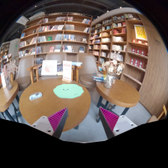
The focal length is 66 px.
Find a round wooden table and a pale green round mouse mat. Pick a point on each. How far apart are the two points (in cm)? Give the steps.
Round wooden table: at (45, 107), depth ≈ 33.0 cm
Pale green round mouse mat: at (68, 91), depth ≈ 52.5 cm
Gap in the image plane ≈ 13.9 cm
Depth gap = 52.5 - 33.0 = 19.5 cm
Total distance = √(gap in the image plane² + depth gap²) = √(13.9² + 19.5²) = 23.9 cm
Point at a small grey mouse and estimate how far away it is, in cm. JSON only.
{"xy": [35, 96], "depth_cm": 37.3}
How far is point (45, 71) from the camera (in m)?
1.010
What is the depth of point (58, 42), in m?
1.776
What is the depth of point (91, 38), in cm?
373.4
